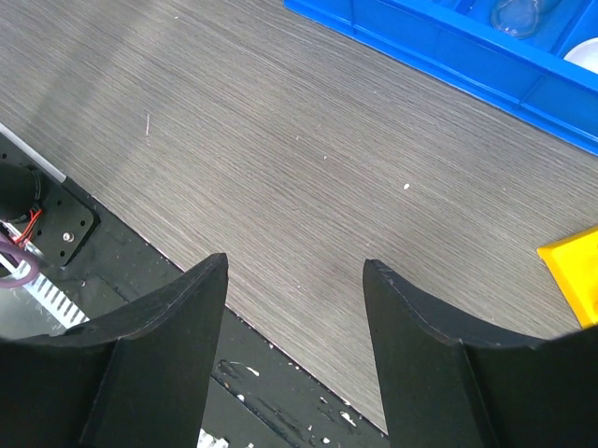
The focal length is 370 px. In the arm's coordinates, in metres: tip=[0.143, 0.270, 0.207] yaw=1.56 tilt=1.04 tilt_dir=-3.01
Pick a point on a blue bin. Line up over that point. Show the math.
Blue bin: at (445, 37)
Where the gripper would land: (346, 274)
Error right in the image ≈ 0.086 m
Error up in the image ≈ 0.180 m
Image right, in the arm's axes = (cos(yaw), sin(yaw)) = (cos(1.56), sin(1.56)) = (0.011, 1.000)
Image up, in the arm's axes = (-sin(yaw), cos(yaw)) = (-1.000, 0.011)
Move = error right × image right + error up × image up = 0.086 × (0.011, 1.000) + 0.180 × (-1.000, 0.011) = (-0.179, 0.088) m
Goal = tip + move = (0.143, 0.270) + (-0.179, 0.088) = (-0.036, 0.358) m
Length of the move = √((-0.179)² + 0.088²) = 0.199 m
Lined up to begin with (within 0.02 m)? 0.199 ≥ 0.02, so no
